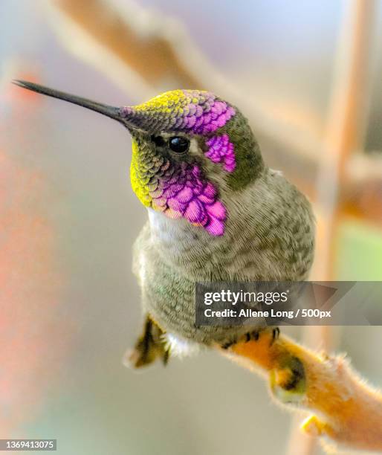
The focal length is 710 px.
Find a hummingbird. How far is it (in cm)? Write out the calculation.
Location: (201, 214)
Opposite edges: (179, 89), (228, 346)
Size in pixels = √((228 - 179)² + (346 - 89)²) = 262 px
Real size ≈ 4.2 cm
Distance = focal length · real size / size in pixels = 710 · 4.2 / 262 = 11.4 cm
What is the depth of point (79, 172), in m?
0.16
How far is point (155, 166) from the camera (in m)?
0.11
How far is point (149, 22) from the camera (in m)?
0.16
